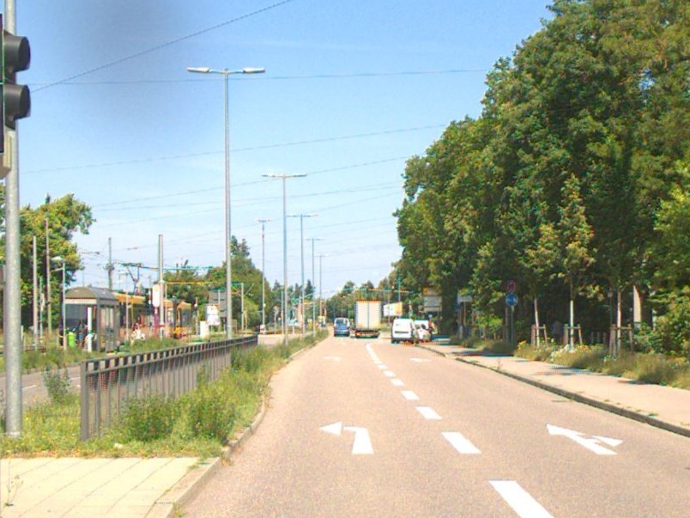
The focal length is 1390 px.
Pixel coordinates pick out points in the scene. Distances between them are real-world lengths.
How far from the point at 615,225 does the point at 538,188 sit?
18.1 metres

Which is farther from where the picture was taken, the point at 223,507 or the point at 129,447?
the point at 129,447

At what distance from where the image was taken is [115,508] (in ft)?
34.6

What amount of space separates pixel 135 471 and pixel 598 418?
11.2m

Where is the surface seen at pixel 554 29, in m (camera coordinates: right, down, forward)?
(9.47, -9.82, 62.72)

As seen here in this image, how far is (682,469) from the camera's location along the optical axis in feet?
47.3

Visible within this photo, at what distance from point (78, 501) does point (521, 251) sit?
162ft

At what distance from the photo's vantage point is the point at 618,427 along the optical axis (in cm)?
2022

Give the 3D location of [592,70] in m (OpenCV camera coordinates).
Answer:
(10.44, -7.58, 58.61)

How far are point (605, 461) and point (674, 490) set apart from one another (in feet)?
9.19

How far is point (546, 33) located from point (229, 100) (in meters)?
24.8

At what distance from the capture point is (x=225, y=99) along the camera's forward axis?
41.9m

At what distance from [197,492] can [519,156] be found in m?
49.4

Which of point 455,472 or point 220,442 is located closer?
point 455,472

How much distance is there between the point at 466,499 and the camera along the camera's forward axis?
1196 centimetres

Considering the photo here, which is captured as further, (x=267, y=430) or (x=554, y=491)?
(x=267, y=430)

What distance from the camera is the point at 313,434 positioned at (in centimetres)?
1880

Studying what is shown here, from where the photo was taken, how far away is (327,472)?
544 inches

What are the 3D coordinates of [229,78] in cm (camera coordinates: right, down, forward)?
(-350, -519, 4234)

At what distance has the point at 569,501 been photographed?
11795 mm

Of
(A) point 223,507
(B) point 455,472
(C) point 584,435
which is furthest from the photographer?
(C) point 584,435

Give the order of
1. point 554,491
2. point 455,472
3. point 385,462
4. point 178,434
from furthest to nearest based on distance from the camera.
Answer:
1. point 178,434
2. point 385,462
3. point 455,472
4. point 554,491

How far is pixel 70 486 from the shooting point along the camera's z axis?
465 inches
